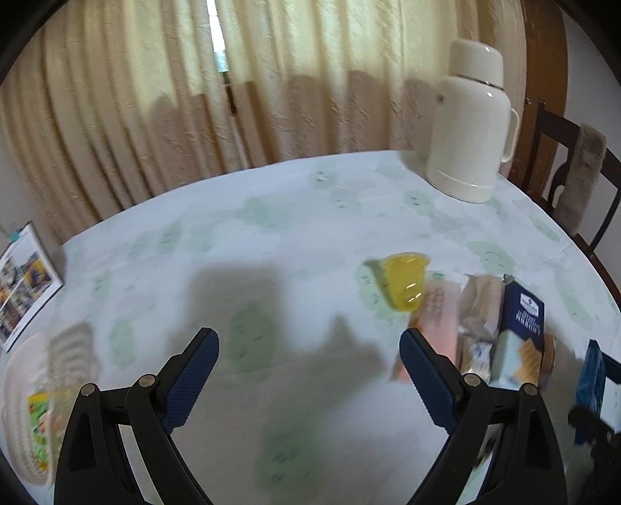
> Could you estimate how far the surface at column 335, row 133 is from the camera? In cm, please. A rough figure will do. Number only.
73
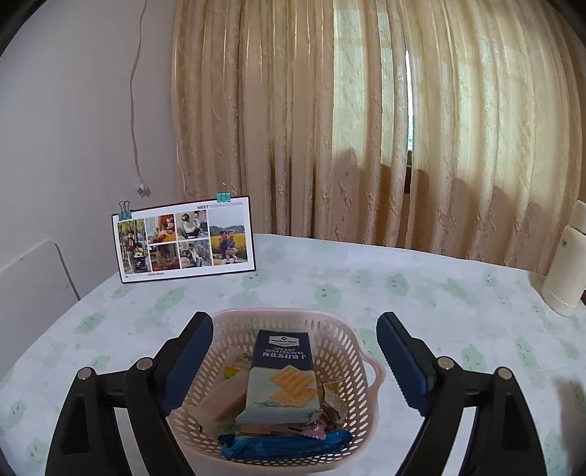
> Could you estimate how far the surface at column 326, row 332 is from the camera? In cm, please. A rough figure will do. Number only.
23
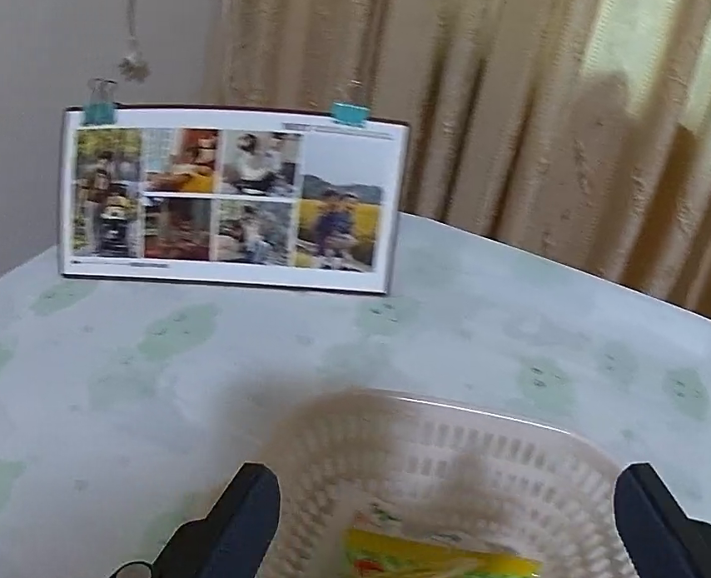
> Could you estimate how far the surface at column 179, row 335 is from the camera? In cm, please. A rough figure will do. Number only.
35
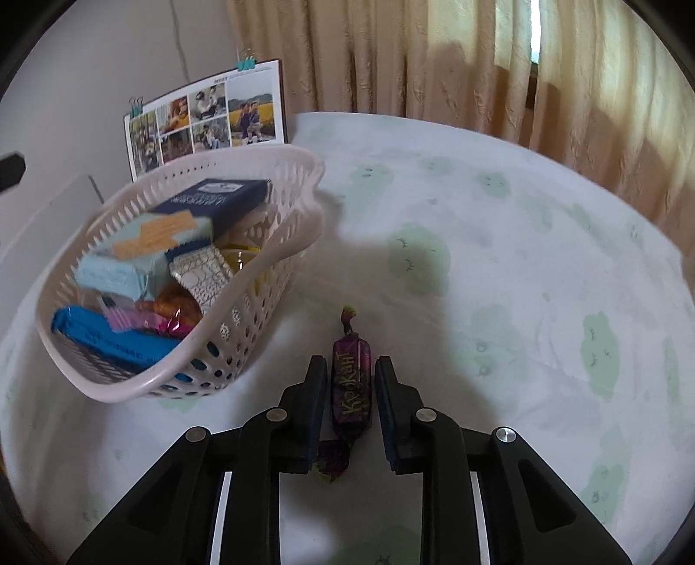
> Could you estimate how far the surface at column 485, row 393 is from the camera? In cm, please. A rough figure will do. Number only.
11
